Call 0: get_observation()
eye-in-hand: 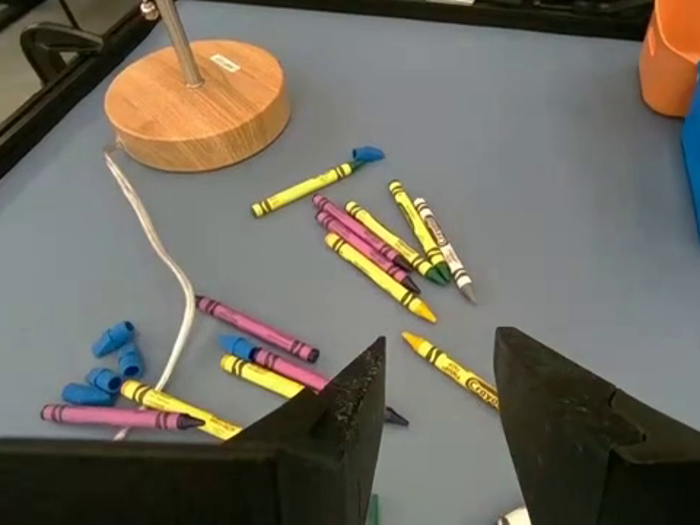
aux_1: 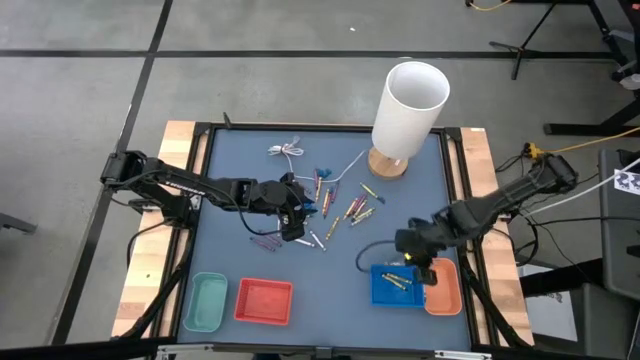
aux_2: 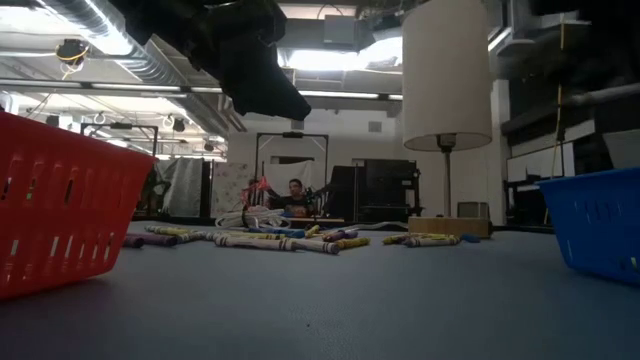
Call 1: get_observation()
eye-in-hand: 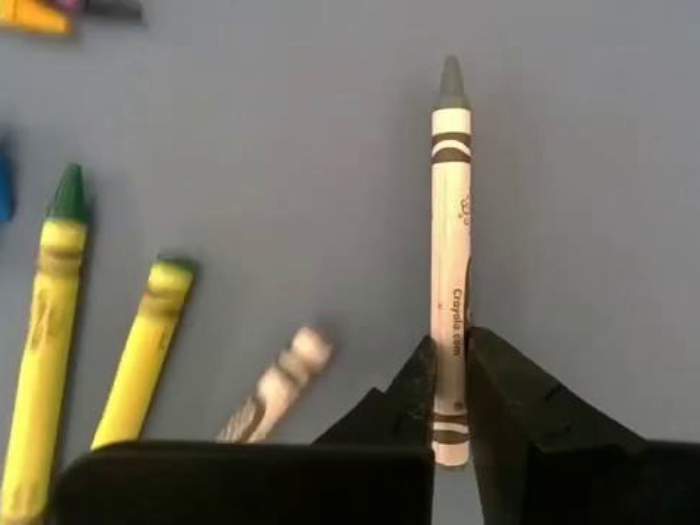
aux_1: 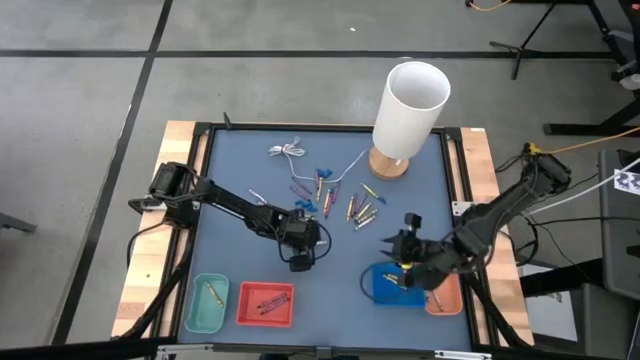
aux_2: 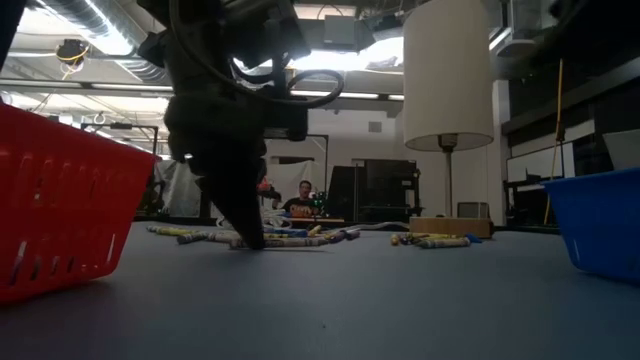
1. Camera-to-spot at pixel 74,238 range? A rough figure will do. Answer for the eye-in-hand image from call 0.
Seen from the camera, the spot at pixel 74,238 lies at a depth of 34cm.
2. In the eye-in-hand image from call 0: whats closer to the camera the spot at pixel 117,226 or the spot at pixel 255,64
Between the spot at pixel 117,226 and the spot at pixel 255,64, the one more in the foreground is the spot at pixel 117,226.
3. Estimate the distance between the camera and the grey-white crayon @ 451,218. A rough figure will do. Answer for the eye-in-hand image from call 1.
The distance from the camera to the grey-white crayon @ 451,218 comes out to 10cm.
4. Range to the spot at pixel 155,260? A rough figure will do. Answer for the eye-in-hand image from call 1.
The distance from the camera to the spot at pixel 155,260 is 11cm.
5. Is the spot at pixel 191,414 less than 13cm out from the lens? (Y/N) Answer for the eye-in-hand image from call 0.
N
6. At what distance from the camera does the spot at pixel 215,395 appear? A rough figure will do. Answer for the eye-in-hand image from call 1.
The depth of the spot at pixel 215,395 is 11cm.
